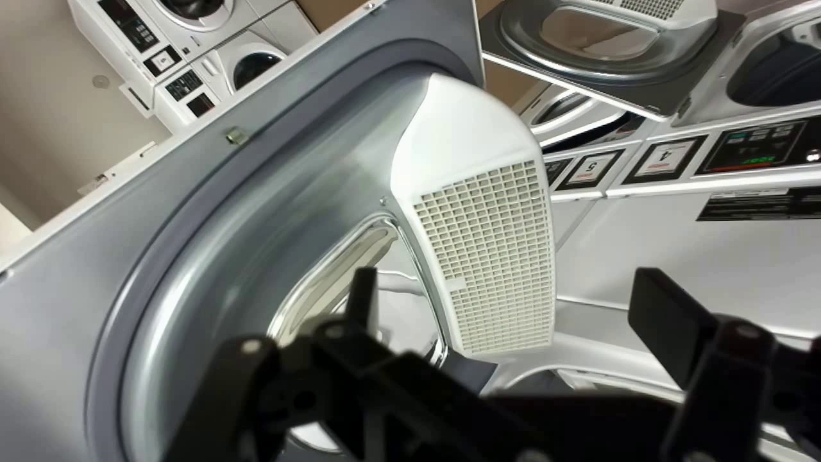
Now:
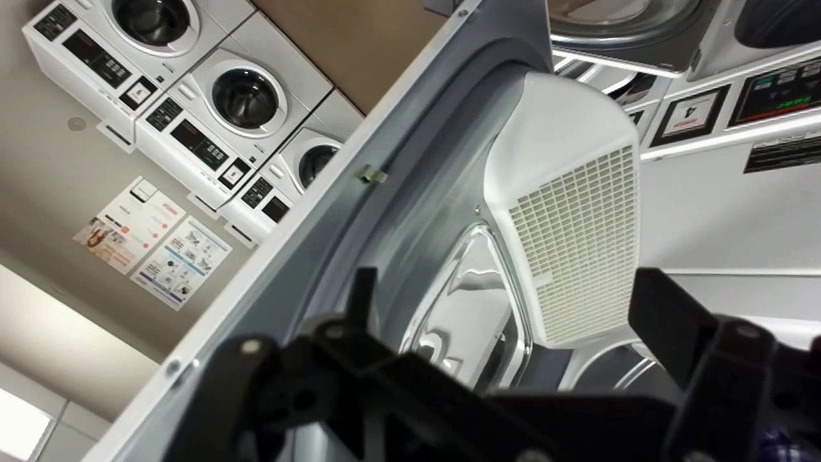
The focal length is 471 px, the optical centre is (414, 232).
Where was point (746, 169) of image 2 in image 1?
[699, 217]
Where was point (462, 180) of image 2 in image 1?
[356, 166]
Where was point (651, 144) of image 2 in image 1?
[624, 181]
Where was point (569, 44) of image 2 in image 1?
[567, 74]
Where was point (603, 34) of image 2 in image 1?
[602, 69]
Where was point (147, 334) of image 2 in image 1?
hidden
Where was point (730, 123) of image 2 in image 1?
[697, 172]
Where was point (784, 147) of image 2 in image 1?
[739, 201]
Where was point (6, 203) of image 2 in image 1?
[19, 147]
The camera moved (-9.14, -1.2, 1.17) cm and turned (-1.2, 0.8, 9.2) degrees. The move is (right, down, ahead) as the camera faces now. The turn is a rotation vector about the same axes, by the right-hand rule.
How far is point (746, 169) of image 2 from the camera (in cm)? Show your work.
Match in image 1: (699, 217)
Lens distortion: small
Without the rotation = (699, 217) rotated by (1.2, -0.8, -9.2) degrees = (684, 163)
Parallax in x = 684 - 746 = -62 px
Pixels from centre = 684 - 414 = 270 px
Depth = (focal length * move right - pixels from centre * move ahead) / parallax = (471 * (-9.14) - 270 * 1.17) / (-62) = (-4304.94 - 315.9) / (-62) = -4620.84 / (-62) = 74.5 cm
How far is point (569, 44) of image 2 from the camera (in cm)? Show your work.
Match in image 1: (567, 74)
Lens distortion: small
Without the rotation = (567, 74) rotated by (1.2, -0.8, -9.2) degrees = (533, 42)
Parallax in x = 533 - 569 = -36 px
Pixels from centre = 533 - 414 = 119 px
Depth = (focal length * move right - pixels from centre * move ahead) / parallax = (471 * (-9.14) - 119 * 1.17) / (-36) = (-4304.94 - 139.23) / (-36) = -4444.17 / (-36) = 123.4 cm
